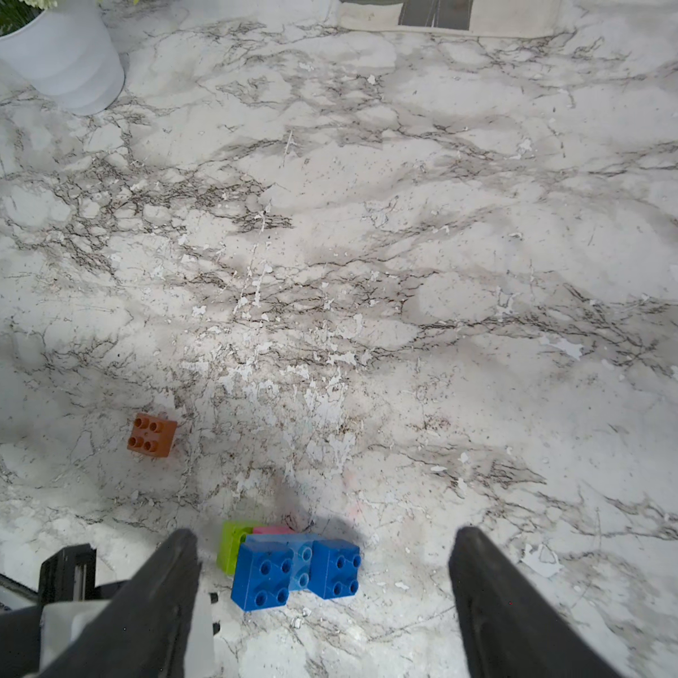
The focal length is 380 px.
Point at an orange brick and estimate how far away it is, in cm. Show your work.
Pixel: (151, 435)
Edges: (132, 429), (172, 441)
Apparent size = √((172 - 132)² + (441 - 429)²) = 42 px
Real size ≈ 3.8 cm
Depth = focal length × real size / apparent size = 380 × 3.8 / 42 = 34.4 cm
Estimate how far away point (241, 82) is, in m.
0.462
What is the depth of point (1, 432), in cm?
39.9
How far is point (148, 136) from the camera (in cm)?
46.9
